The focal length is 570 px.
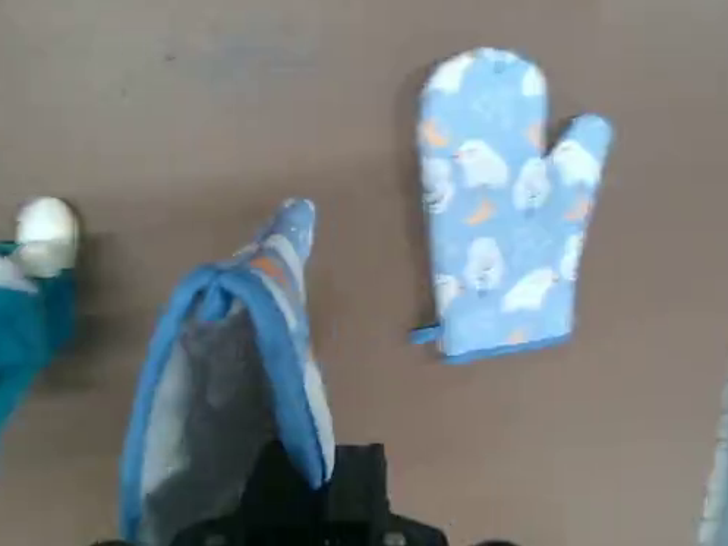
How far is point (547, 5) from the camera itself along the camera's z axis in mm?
461

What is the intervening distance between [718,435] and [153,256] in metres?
0.642

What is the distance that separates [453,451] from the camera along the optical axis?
1.844ft

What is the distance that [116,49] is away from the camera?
1.300 ft

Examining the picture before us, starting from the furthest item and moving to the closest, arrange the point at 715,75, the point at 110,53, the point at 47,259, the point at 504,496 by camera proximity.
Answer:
1. the point at 504,496
2. the point at 715,75
3. the point at 110,53
4. the point at 47,259

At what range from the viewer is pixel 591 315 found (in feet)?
1.823

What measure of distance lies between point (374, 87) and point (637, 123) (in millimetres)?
245

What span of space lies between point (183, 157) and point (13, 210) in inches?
4.98

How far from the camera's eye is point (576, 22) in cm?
47.1

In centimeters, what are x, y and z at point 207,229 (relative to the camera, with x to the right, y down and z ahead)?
(-12.3, -3.4, 44.5)

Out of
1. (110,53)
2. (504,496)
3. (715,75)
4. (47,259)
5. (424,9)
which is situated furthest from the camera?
(504,496)

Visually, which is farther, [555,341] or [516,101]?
[555,341]

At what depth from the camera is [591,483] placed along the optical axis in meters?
0.621

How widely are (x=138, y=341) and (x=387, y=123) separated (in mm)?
267

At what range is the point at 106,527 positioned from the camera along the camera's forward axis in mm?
494

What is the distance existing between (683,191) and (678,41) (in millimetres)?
134

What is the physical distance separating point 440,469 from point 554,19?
16.64 inches

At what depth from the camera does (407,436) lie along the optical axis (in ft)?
1.786

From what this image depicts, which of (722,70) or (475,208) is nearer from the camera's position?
(475,208)

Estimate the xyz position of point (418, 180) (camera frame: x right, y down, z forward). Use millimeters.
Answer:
(45, -76, 475)

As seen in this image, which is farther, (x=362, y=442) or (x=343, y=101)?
(x=362, y=442)

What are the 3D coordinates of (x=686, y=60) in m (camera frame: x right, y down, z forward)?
(0.283, -0.186, 0.504)

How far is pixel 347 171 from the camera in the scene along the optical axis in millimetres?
459
